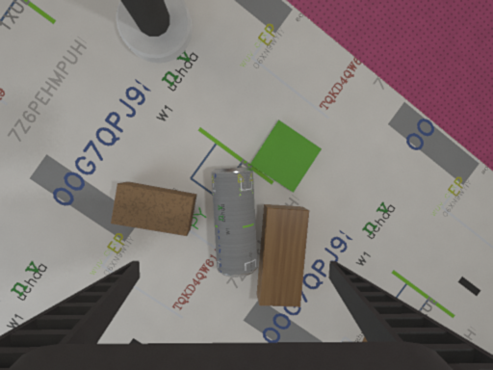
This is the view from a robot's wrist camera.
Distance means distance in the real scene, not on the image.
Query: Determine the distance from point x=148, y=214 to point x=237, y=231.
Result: 0.110 meters.
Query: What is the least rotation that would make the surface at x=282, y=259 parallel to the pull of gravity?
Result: 90 degrees.
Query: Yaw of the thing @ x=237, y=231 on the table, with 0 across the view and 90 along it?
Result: 87 degrees.
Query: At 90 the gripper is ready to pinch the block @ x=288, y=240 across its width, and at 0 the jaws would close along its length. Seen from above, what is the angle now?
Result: 87 degrees.
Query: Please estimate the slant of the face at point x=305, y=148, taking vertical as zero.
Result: 90 degrees.
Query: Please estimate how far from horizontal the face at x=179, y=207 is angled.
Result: 0 degrees.
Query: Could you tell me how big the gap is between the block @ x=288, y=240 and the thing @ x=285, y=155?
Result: 0.019 meters.
